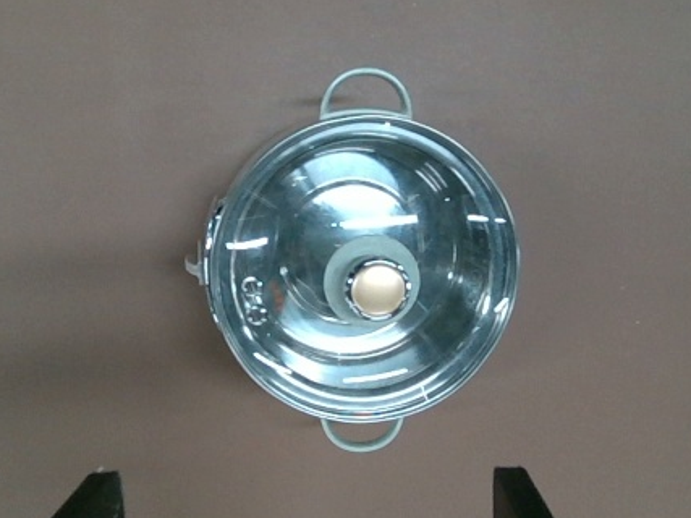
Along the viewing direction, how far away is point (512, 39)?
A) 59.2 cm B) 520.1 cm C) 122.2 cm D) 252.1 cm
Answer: A
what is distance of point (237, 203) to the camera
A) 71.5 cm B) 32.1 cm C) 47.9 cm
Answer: C
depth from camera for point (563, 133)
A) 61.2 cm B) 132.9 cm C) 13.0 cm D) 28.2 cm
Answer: A
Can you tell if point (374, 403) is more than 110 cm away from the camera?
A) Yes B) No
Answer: B
